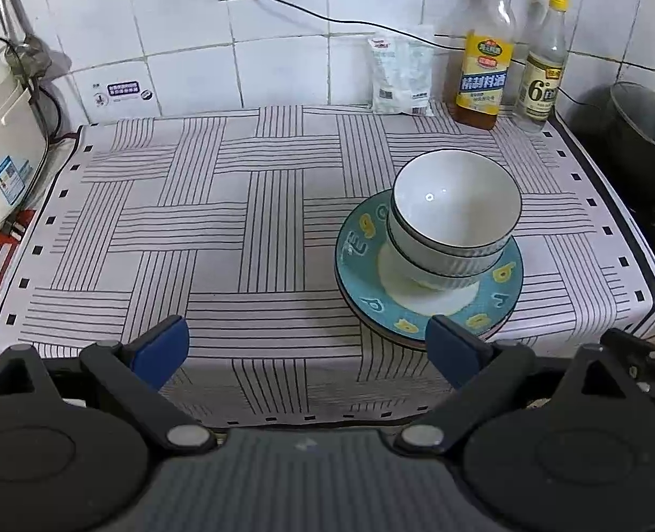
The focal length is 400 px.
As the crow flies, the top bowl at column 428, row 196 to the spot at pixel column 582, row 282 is 24.8cm.
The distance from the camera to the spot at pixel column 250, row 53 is 55.6cm.
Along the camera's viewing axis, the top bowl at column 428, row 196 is 35.4cm out.
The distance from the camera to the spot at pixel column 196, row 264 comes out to 43.1cm.
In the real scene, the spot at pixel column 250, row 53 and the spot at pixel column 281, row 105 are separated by 10.8cm, point to point.
